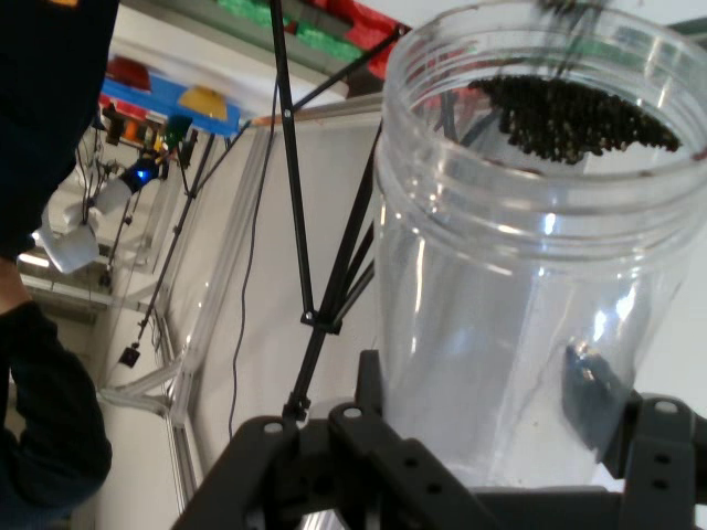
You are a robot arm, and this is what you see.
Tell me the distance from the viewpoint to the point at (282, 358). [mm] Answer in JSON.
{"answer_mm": 2183}

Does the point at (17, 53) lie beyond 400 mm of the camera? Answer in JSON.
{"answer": true}

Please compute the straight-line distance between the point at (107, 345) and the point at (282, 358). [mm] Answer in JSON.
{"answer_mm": 4082}

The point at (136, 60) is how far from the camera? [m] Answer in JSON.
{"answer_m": 1.850}

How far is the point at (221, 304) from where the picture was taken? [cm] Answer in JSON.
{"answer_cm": 323.3}

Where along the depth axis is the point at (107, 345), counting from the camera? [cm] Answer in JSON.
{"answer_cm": 578.9}

